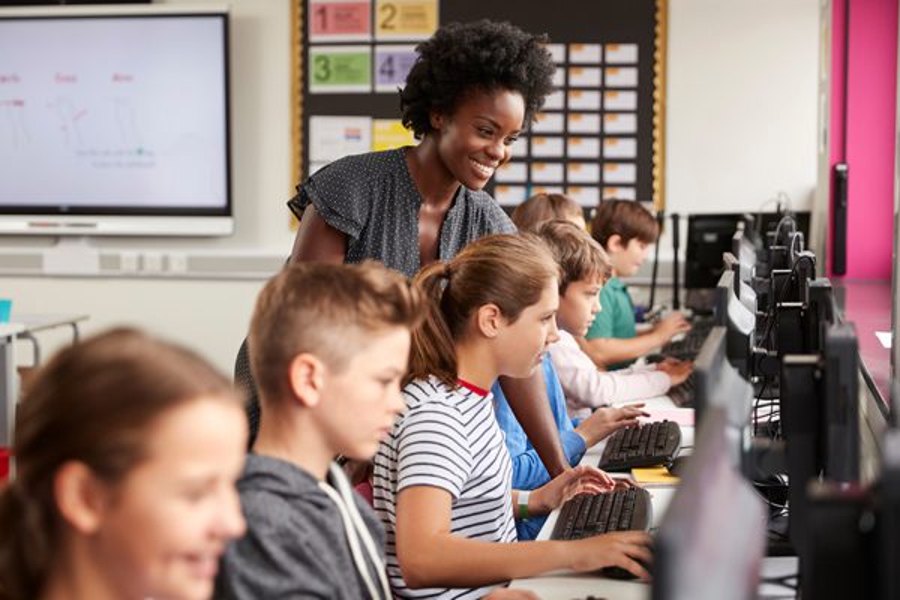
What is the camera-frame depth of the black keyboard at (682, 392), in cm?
362.5
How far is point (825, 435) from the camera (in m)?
1.596
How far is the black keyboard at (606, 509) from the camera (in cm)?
216.7
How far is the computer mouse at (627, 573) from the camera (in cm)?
187.6
